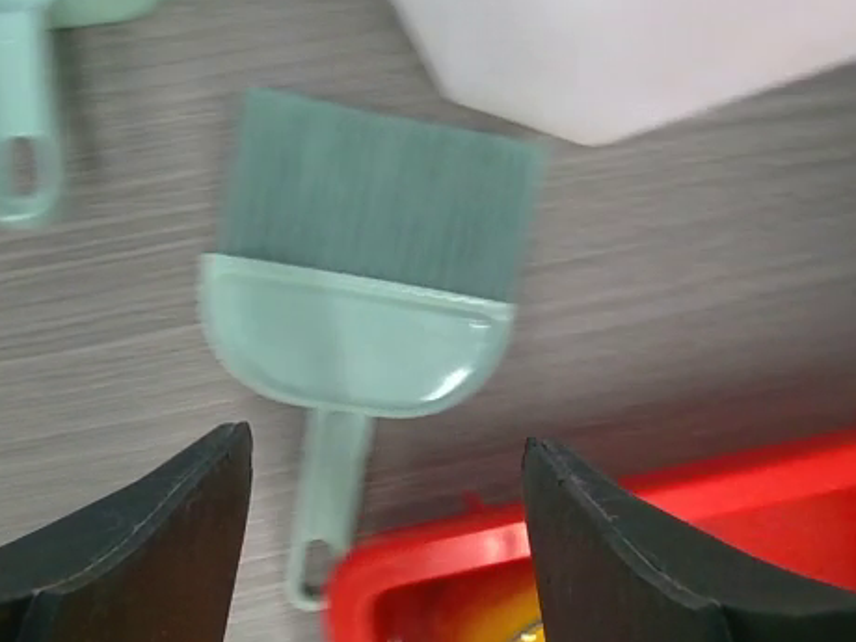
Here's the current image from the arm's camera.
Input: How far away from the fingertips is the matching brush located at (x=369, y=272)? A rough figure will do. Spell it out.
Output: Fifteen centimetres.
